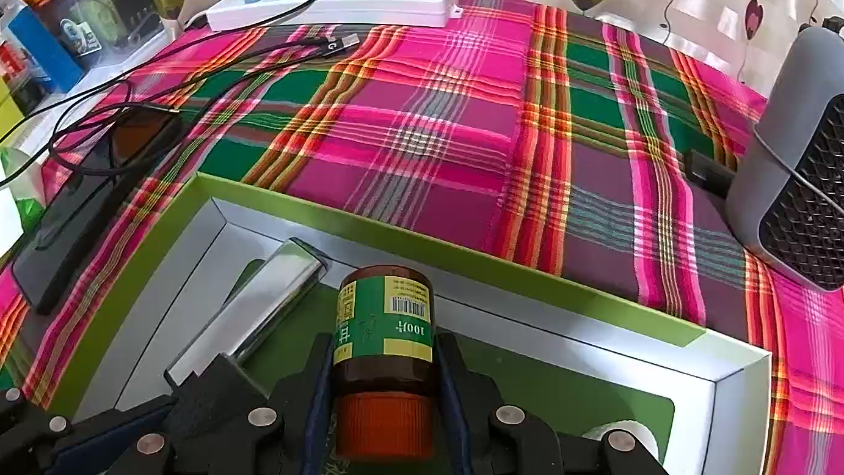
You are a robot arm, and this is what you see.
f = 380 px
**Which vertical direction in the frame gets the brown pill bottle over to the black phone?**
up

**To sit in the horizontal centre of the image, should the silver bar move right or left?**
right

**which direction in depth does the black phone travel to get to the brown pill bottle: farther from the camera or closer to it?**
closer

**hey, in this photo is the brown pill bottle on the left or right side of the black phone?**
right

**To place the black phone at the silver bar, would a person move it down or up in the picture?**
down

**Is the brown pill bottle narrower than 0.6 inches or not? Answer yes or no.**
no

